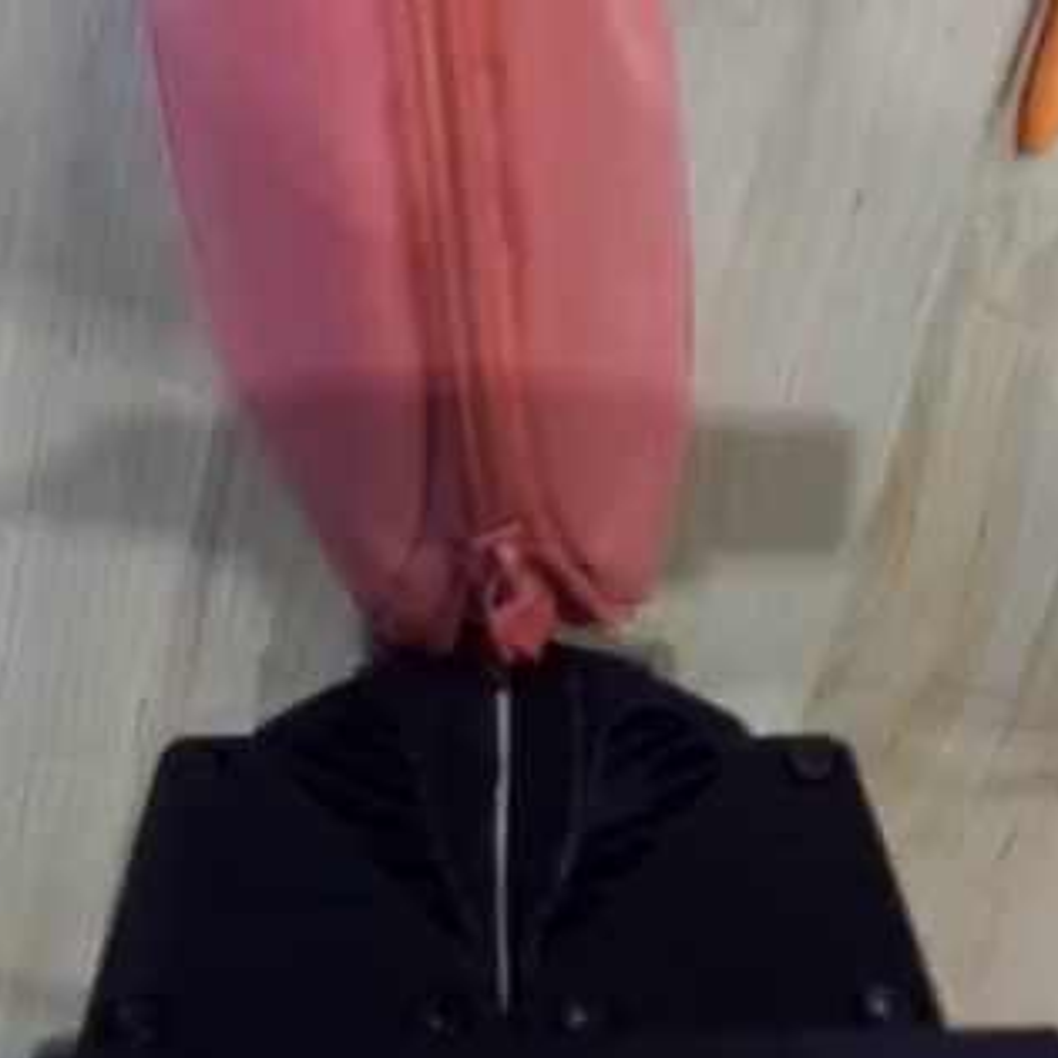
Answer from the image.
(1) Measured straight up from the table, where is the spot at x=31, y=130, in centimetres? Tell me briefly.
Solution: Measured up from the table, the spot at x=31, y=130 is at 0.0 cm.
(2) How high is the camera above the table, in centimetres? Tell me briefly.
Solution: The camera is 25.0 cm above the table.
